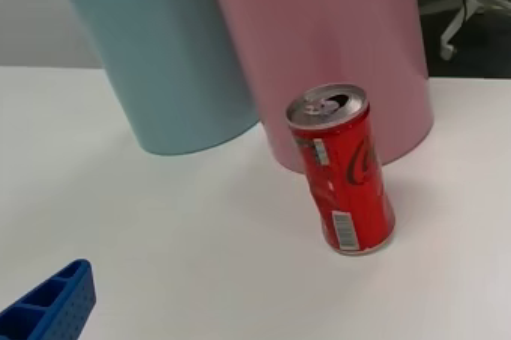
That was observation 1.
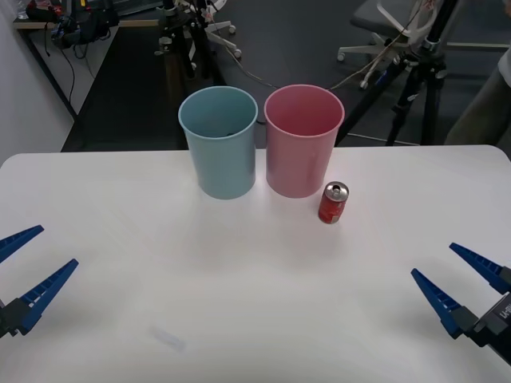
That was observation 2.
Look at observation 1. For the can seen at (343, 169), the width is 0.046 metres.
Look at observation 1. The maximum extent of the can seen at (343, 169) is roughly 0.113 metres.
